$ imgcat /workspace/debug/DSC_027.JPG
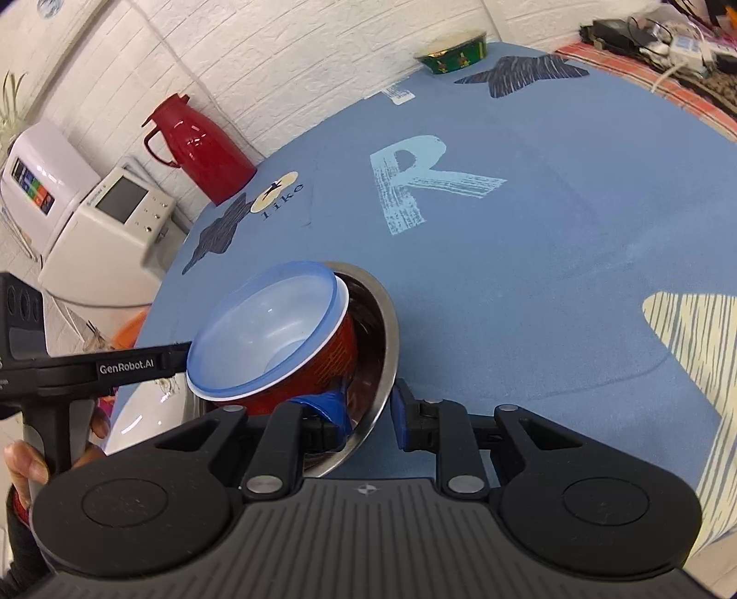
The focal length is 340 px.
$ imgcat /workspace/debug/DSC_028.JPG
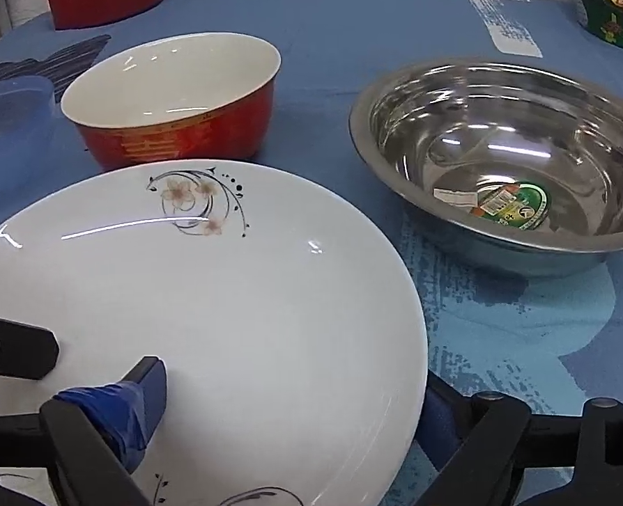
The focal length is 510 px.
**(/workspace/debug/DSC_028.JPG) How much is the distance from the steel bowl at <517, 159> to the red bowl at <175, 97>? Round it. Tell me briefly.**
Close to 19 centimetres.

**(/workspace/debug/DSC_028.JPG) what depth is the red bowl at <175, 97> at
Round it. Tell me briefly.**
Its depth is about 28 centimetres.

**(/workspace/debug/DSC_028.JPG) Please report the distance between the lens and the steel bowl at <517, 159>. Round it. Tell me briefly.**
24 centimetres from the camera.

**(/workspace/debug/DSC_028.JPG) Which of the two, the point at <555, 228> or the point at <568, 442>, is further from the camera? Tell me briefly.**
The point at <555, 228> is more distant.

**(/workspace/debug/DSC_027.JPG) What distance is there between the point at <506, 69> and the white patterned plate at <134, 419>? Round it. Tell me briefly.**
Around 72 centimetres.

